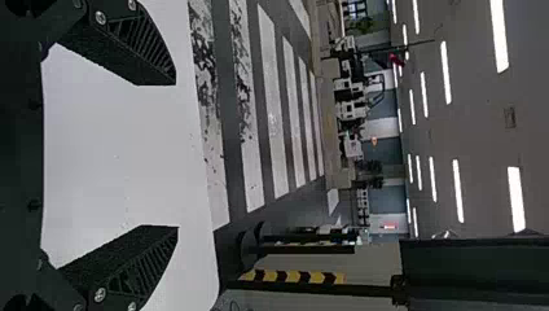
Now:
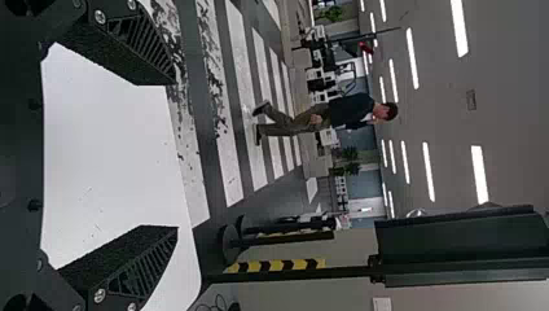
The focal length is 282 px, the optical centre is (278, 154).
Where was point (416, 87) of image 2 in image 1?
[448, 102]
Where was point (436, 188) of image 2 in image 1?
[466, 208]
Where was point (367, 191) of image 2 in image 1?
[390, 206]
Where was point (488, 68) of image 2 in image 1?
[531, 84]
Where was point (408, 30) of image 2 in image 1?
[443, 43]
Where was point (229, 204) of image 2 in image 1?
[250, 209]
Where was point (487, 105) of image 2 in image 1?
[528, 124]
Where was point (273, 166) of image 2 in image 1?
[296, 175]
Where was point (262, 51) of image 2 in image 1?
[291, 59]
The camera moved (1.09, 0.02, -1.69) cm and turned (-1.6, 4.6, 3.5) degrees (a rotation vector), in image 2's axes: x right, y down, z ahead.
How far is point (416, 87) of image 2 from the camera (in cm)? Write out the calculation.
Match in image 1: (448, 102)
Lens distortion: small
Corrected for the turn = (448, 102) rotated by (1.6, -4.6, -3.5) degrees = (416, 87)
Parallax in x = 416 - 416 = 0 px, too small to triangulate
Estimated depth ≈ 588.9 cm
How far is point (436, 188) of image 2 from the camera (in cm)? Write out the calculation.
Match in image 1: (466, 208)
Lens distortion: small
Corrected for the turn = (466, 208) rotated by (1.6, -4.6, -3.5) degrees = (437, 187)
Parallax in x = 437 - 436 = 1 px, too small to triangulate
Estimated depth ≈ 553.9 cm
